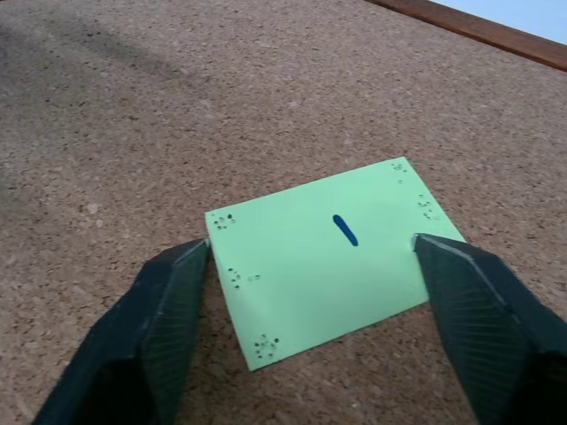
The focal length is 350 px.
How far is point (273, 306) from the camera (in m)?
0.096
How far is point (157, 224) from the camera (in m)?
0.111
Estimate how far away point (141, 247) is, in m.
0.107
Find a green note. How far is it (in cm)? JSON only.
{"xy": [304, 285], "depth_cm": 10.0}
